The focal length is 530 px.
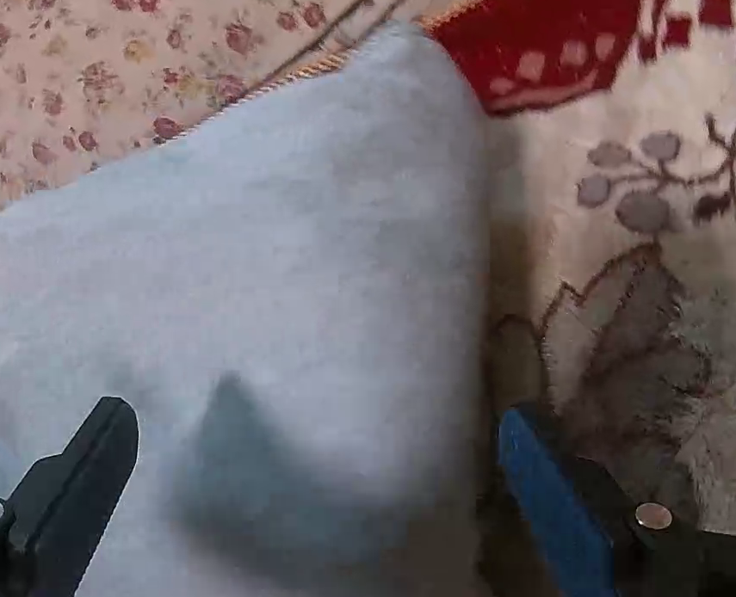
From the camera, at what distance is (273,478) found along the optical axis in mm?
122

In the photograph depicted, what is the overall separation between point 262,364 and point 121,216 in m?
0.080

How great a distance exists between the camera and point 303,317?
0.456ft

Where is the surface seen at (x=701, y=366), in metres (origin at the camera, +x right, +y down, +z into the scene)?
(0.132, 0.029, 0.178)

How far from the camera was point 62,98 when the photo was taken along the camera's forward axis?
0.440 metres

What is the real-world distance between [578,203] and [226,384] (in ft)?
0.631

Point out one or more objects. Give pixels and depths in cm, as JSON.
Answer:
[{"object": "pants", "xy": [256, 287], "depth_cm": 14.5}]

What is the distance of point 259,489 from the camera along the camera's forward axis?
12.2 cm

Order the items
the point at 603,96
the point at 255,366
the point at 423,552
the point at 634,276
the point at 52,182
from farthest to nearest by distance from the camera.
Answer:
the point at 52,182, the point at 603,96, the point at 634,276, the point at 255,366, the point at 423,552

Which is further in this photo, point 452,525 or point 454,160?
point 454,160

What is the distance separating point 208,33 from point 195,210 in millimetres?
319

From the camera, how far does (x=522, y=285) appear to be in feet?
0.771

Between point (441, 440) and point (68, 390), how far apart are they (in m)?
0.120

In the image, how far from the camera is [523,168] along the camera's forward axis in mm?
277

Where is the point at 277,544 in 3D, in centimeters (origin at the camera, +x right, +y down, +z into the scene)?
(-2.0, 5.8, 11.4)

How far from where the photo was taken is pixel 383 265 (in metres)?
0.143

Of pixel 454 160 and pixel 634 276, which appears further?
pixel 634 276

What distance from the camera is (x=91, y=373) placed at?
15.4cm
